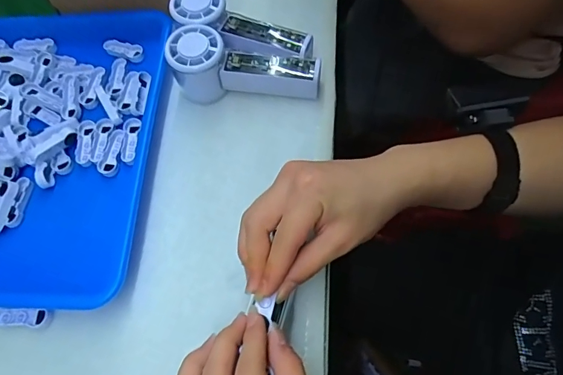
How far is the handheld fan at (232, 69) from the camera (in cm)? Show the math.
Endpoints: (166, 61), (320, 61)
Real size ≈ 15.8 cm
Size in the image = 320 - 166 = 154 px
Focal length ≈ 410 px
Distance = focal length · real size / size in the image = 410 · 15.8 / 154 = 42.1 cm
